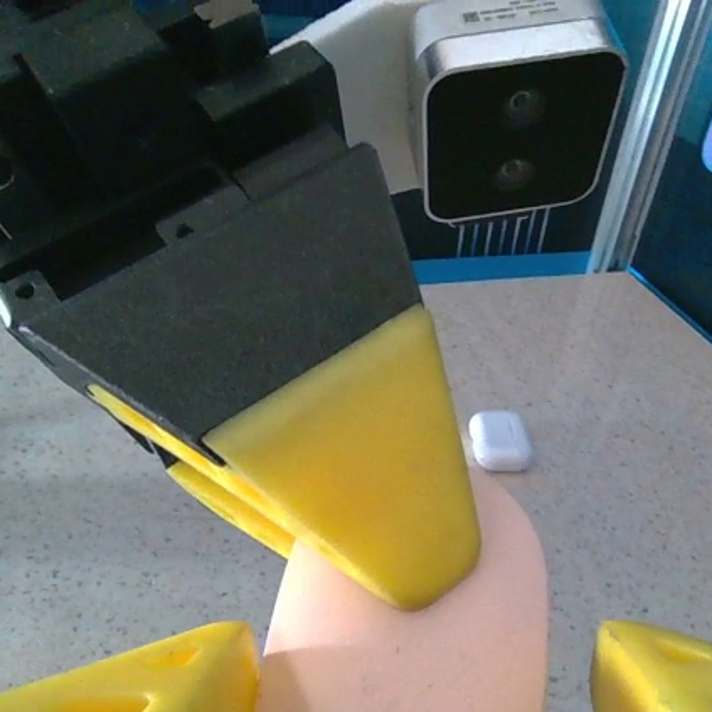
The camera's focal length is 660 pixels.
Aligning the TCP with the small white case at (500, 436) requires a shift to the right.
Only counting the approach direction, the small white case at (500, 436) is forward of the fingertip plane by thirty-eight centimetres.
